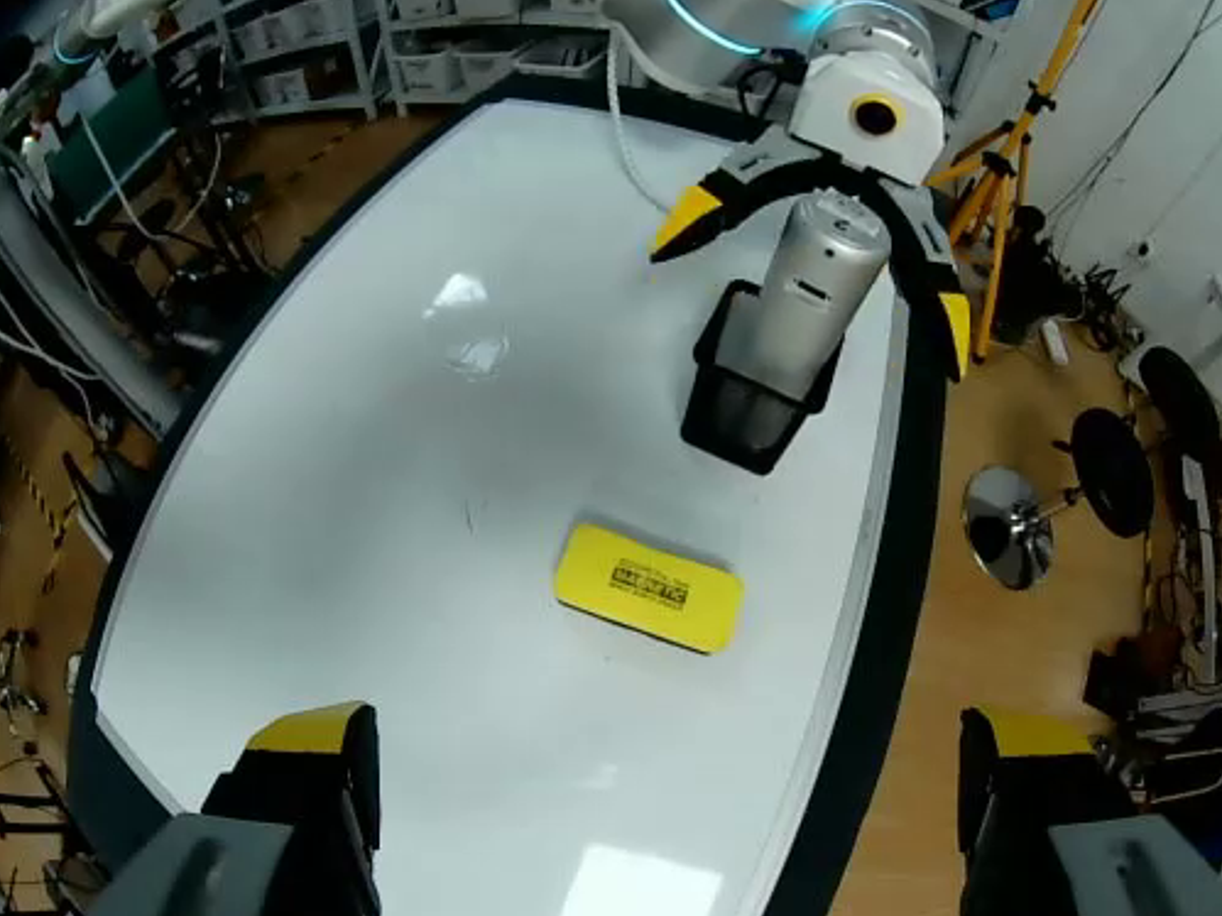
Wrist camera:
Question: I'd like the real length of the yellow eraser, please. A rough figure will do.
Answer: 11 cm

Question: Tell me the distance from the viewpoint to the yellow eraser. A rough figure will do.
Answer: 30 cm

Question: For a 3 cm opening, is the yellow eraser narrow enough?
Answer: no

